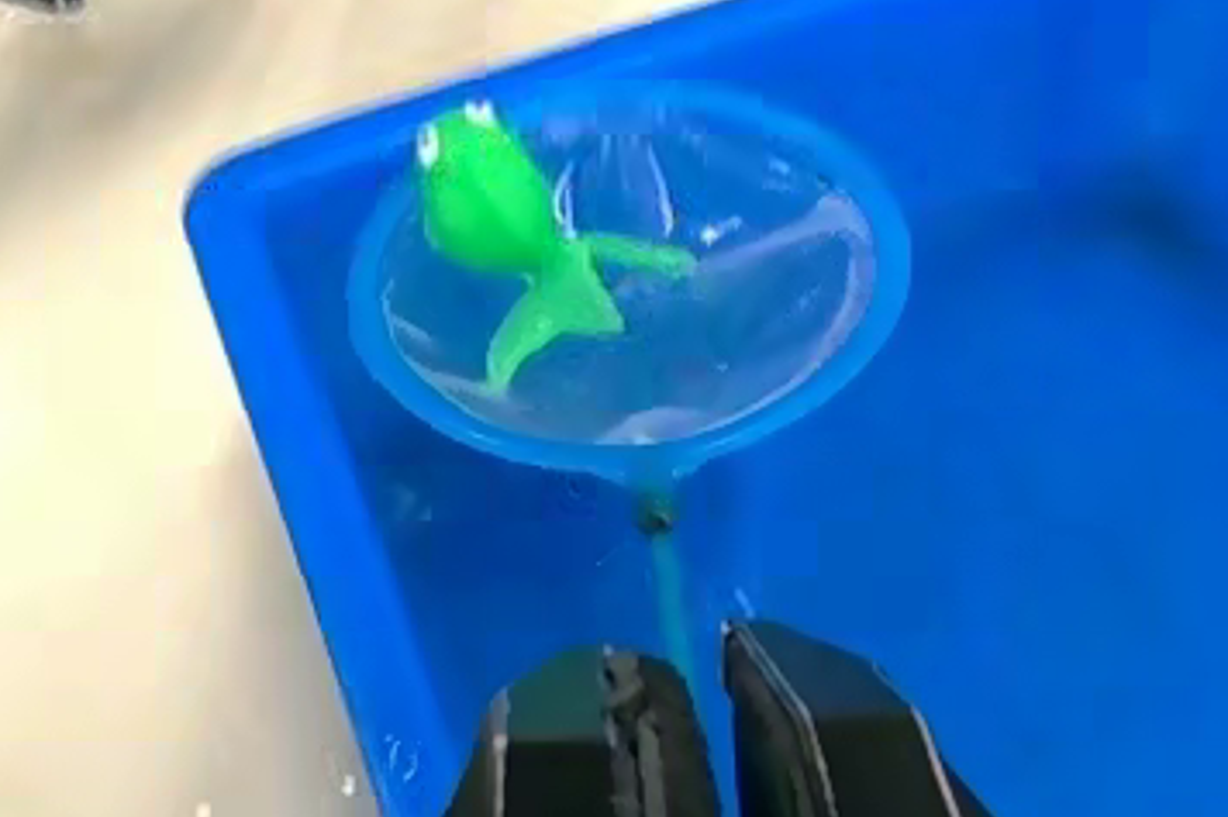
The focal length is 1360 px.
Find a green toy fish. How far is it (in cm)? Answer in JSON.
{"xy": [484, 194], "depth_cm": 17.3}
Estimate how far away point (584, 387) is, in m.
0.172
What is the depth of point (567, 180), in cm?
18.1
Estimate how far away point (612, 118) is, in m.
0.180
